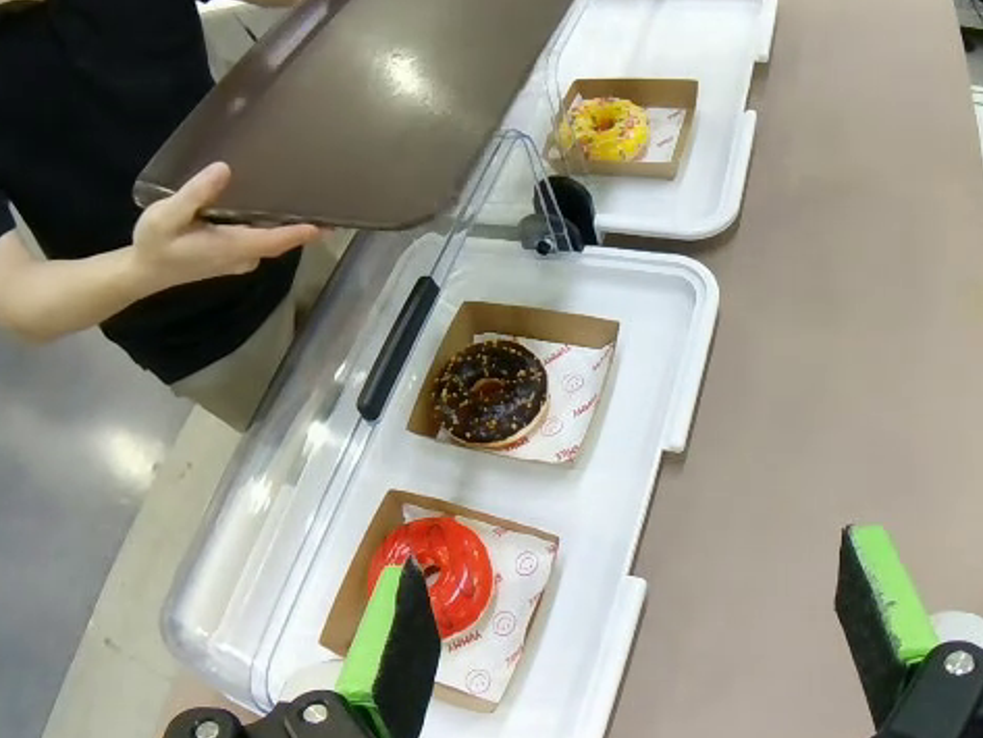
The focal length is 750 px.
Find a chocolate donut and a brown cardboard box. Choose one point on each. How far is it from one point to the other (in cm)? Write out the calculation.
Chocolate donut: pixel (491, 391), depth: about 58.8 cm
Brown cardboard box: pixel (476, 319), depth: about 64.3 cm
Difference across the image: about 6.1 cm
Depth difference = 64.3 - 58.8 = 5.5 cm
Straight-line distance = sqrt(difference across the image^2 + depth difference^2) = sqrt(6.1^2 + 5.5^2) = 8.2 cm
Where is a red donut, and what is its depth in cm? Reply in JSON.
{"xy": [449, 554], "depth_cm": 50.5}
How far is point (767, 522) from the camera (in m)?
0.51
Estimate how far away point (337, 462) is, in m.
0.39
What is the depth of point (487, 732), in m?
0.45
